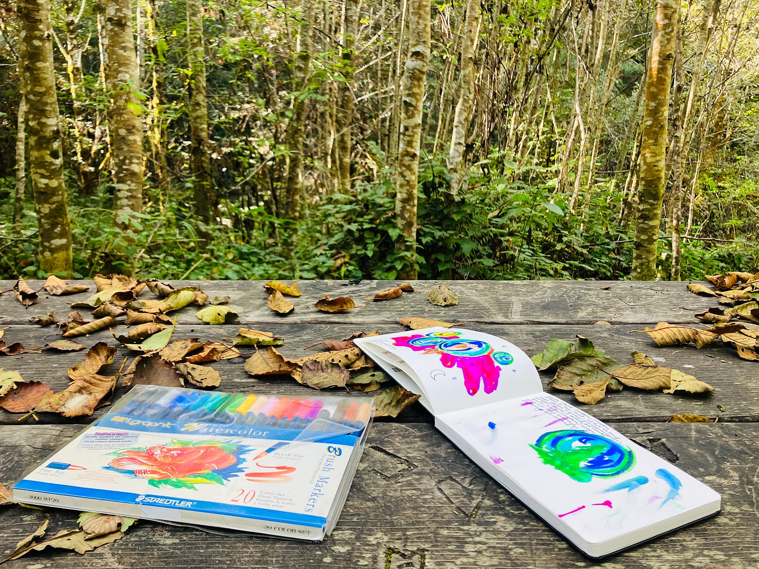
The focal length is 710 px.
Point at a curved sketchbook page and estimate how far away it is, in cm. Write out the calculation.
Pixel: (455, 366)
Edge pixels: (354, 342), (540, 383)
Size in pixels = √((540 − 354)² + (383 − 342)²) = 190 px
Physical size ≈ 15.8 cm
Distance = focal length × physical size / size in pixels = 710 × 15.8 / 190 = 59.0 cm
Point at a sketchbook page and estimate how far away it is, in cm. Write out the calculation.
Pixel: (579, 472)
Edge pixels: (442, 416), (700, 518)
Size in pixels = √((700 − 442)² + (518 − 416)²) = 277 px
Physical size ≈ 17.5 cm
Distance = focal length × physical size / size in pixels = 710 × 17.5 / 277 = 44.9 cm
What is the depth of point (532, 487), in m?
0.435
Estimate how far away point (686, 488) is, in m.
0.432
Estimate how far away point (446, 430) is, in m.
0.514
